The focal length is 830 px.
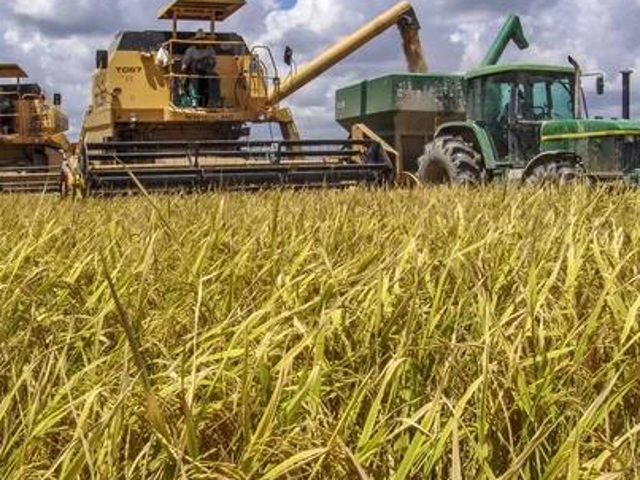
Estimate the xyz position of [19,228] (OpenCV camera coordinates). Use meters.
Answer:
(-1.27, -0.05, 3.54)

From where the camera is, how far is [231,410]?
1306 millimetres

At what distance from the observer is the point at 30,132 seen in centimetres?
2129

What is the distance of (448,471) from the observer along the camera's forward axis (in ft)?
4.01

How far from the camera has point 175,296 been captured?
1929 millimetres

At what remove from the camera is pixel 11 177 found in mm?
12756

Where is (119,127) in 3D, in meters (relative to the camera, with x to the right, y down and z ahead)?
(-2.96, -1.66, 12.29)

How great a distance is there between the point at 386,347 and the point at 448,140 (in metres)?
9.08

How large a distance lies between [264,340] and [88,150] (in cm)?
860

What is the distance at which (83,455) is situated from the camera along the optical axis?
0.95 metres

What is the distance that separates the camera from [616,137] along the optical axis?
8.96 meters

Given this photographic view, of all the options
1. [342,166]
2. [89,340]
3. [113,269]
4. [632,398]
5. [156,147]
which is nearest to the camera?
[632,398]

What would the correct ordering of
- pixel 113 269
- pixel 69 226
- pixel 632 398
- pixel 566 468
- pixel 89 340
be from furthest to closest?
pixel 69 226, pixel 113 269, pixel 89 340, pixel 632 398, pixel 566 468

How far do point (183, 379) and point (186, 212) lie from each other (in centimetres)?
270

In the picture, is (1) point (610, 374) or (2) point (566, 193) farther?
(2) point (566, 193)

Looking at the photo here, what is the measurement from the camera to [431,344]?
5.14 ft

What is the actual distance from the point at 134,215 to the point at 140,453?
3.38 metres

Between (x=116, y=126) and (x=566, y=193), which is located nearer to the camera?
(x=566, y=193)

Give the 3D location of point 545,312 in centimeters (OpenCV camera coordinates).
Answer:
(45, 14, 167)

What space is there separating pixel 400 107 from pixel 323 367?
38.5ft

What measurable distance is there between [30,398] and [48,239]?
1.58 meters

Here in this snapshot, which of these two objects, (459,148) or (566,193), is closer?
(566,193)

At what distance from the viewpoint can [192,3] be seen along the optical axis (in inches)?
490
